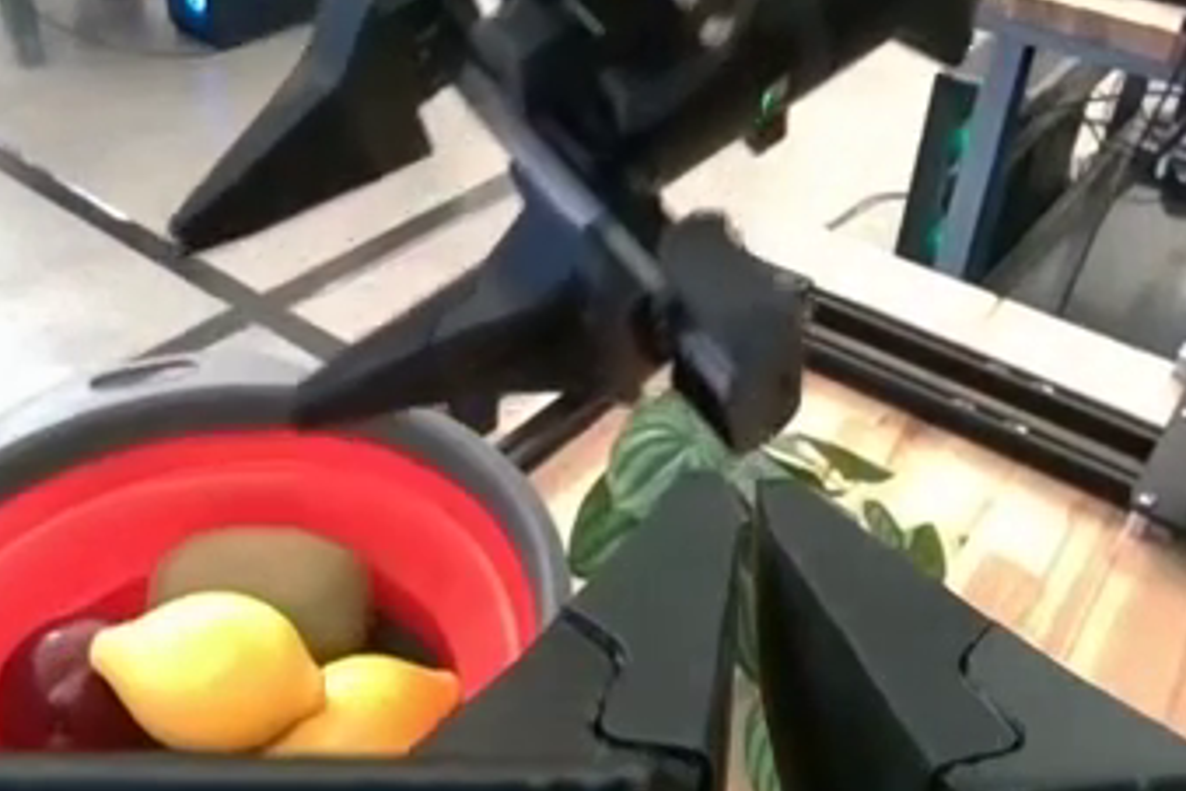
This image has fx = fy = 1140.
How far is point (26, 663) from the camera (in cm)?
32.5
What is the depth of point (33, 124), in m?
2.863
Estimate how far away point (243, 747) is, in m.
0.302
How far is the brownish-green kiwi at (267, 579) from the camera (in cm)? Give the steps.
Real size ≈ 6.5 cm
Edge pixels: (177, 549), (373, 615)
Size in the image = √((373 - 177)² + (615 - 549)²) = 207 px
Distance from the camera = focal length · real size / size in the image = 1140 · 6.5 / 207 = 35.8 cm
